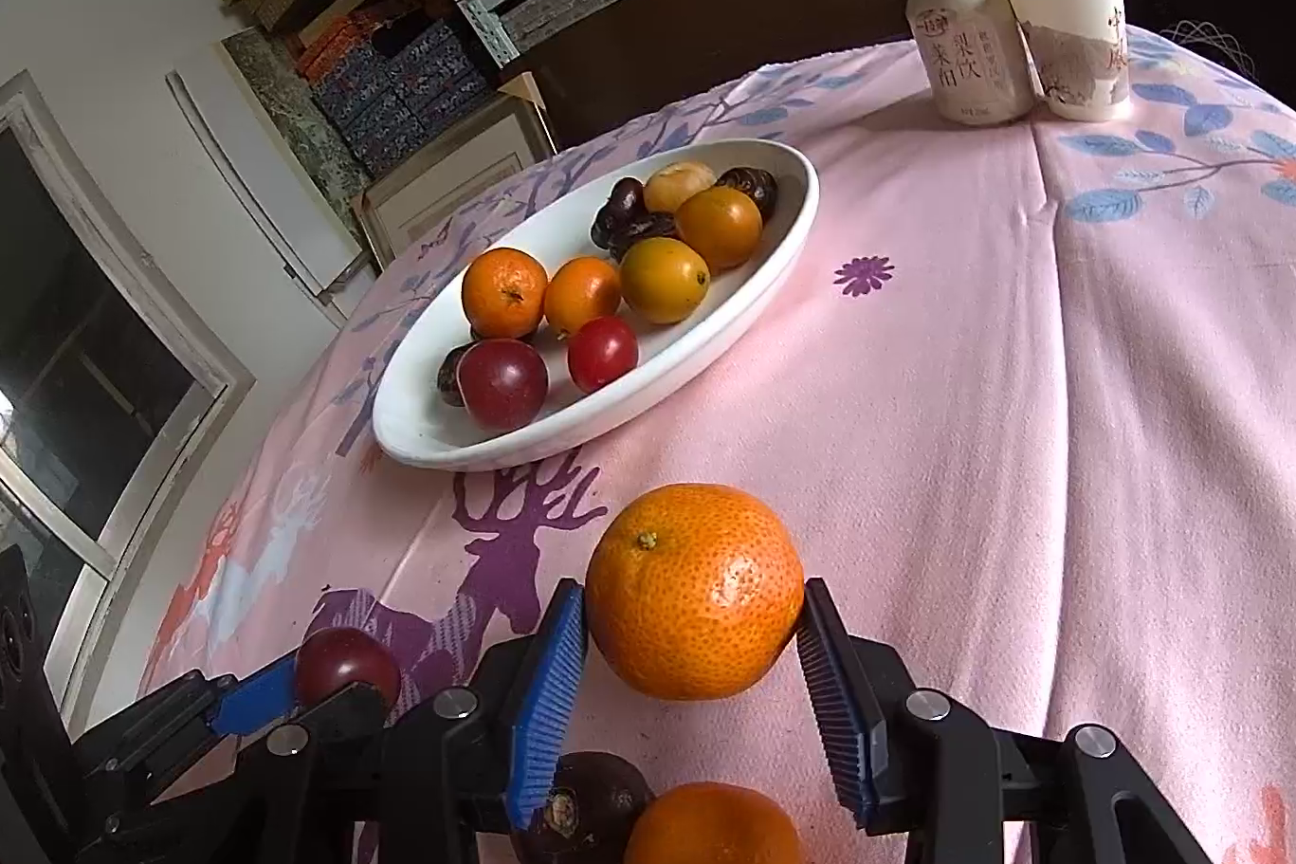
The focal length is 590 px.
If the arm must approach the dark purple fruit at (587, 834) from the side without crossing over the paper cup in the image, should it come from the left or right?
Answer: left
Which side of the image, left or right, is farther from the paper cup?
Answer: left
If the camera focused exactly on the dark purple fruit at (587, 834), would the paper cup be blurred because it lies behind the focus or in front of the focus?
Answer: behind the focus
If a depth map placed the small orange at (710, 859) at the distance where the paper cup really is, would the mapped distance for the small orange at (710, 859) be too low or too high?
Answer: too high
If you slide a sheet of paper up over the printed photo from its bottom edge, which of the paper cup or the dark purple fruit at (587, 834) gets hidden first?
Answer: the dark purple fruit
If y grows downward from the top of the photo, does the paper cup have a bigger y than the small orange at (710, 859)?
Answer: no
